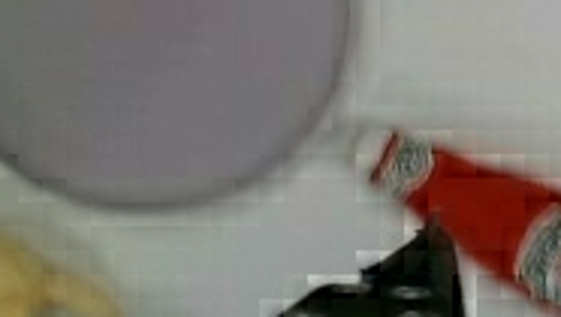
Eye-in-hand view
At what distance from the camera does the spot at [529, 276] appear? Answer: 50.3 centimetres.
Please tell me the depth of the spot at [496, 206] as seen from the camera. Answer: 50.8 centimetres.
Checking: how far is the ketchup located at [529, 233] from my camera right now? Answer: 50.4 centimetres.
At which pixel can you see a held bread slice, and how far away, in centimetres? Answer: No held bread slice in view.
